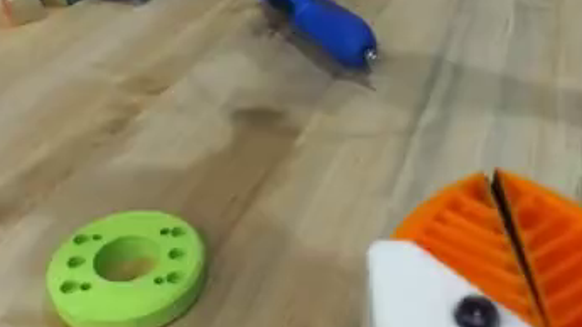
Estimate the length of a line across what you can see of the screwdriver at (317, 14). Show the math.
Physical size ≈ 4.2 cm
Opposite edges: (303, 32), (330, 0)
Size in the image = √((330 - 303)² + (32 - 0)²) = 42 px
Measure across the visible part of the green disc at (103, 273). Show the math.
Physical size ≈ 8.7 cm
Opposite edges: (48, 273), (203, 273)
Size in the image = 203 - 48 = 155 px
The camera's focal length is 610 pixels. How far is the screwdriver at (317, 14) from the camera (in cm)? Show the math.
Distance from the camera = focal length × physical size / size in the image = 610 × 4.2 / 42 = 61.0 cm
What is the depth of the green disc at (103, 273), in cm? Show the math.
Distance from the camera = focal length × physical size / size in the image = 610 × 8.7 / 155 = 34.2 cm
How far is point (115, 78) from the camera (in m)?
0.563
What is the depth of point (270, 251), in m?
0.396
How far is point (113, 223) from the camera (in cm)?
38.3
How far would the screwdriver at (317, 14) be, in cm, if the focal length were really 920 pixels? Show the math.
Distance from the camera = focal length × physical size / size in the image = 920 × 4.2 / 42 = 92.0 cm
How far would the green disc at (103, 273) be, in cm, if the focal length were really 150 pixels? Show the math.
Distance from the camera = focal length × physical size / size in the image = 150 × 8.7 / 155 = 8.4 cm
